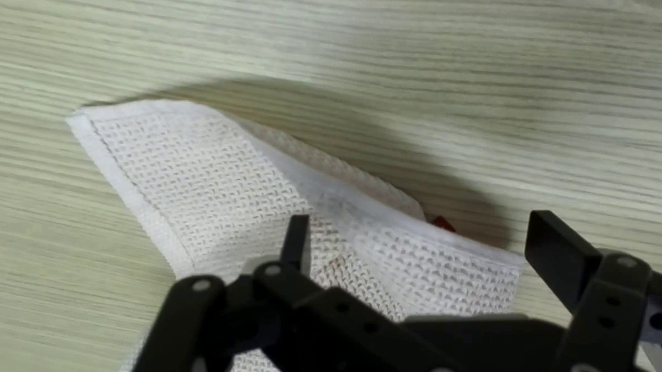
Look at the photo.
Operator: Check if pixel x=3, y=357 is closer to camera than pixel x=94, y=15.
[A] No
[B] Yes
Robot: [A] No
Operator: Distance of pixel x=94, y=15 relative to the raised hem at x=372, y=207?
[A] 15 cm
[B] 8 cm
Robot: [A] 15 cm
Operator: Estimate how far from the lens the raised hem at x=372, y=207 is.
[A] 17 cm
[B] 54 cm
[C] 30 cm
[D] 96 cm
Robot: [A] 17 cm
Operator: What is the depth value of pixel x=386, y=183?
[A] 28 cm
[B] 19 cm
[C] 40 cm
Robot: [B] 19 cm
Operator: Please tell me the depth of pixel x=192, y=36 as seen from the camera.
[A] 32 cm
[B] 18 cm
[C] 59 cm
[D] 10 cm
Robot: [B] 18 cm
